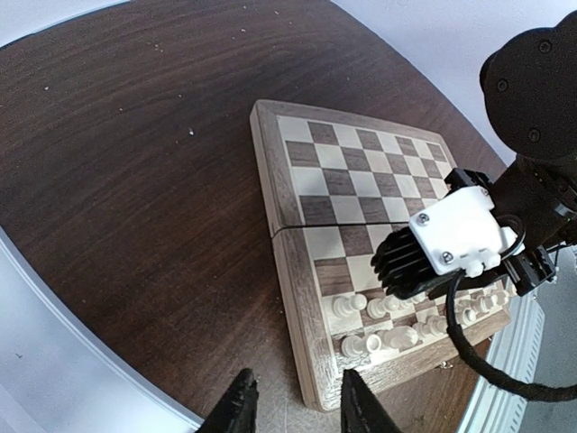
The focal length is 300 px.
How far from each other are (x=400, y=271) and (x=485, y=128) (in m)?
0.585

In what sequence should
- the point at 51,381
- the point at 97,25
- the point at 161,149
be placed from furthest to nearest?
the point at 97,25
the point at 161,149
the point at 51,381

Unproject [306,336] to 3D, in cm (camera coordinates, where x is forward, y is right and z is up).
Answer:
(20.7, 0.7, -7.9)

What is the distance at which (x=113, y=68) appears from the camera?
0.874ft

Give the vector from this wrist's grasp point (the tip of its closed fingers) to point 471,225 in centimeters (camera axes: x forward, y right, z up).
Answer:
(5.9, 9.8, 5.3)

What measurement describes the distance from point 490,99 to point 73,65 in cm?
38.7

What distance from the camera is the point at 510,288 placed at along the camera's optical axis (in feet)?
0.949

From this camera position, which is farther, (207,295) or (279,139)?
(279,139)

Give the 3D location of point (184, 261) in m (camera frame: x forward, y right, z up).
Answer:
(0.221, -0.086, -0.027)

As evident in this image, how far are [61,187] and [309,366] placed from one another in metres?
0.244

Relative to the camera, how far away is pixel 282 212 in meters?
0.242

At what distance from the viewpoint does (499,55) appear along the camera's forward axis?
94 millimetres

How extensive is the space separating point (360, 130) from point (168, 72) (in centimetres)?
23.0

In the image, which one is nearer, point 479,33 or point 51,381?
point 51,381

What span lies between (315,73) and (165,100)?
21.6cm

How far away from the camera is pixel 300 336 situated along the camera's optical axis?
21.0 centimetres

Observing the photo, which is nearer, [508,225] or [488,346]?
[508,225]

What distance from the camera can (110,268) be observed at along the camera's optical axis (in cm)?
19.5

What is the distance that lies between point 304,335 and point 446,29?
2.149 feet

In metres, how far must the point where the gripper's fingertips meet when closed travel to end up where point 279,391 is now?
0.134

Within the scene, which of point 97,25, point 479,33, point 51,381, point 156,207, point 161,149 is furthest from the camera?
point 479,33

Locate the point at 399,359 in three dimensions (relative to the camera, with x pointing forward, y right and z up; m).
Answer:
(0.228, 0.087, -0.112)

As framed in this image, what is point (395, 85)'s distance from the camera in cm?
47.2

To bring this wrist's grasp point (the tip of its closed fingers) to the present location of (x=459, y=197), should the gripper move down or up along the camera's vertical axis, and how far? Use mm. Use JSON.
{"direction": "up", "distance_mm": 70}

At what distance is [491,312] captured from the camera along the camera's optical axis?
298mm

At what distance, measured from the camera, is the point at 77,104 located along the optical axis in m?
0.233

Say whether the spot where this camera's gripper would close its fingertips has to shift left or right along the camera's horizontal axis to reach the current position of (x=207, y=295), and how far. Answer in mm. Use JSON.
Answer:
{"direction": "left", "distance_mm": 68}
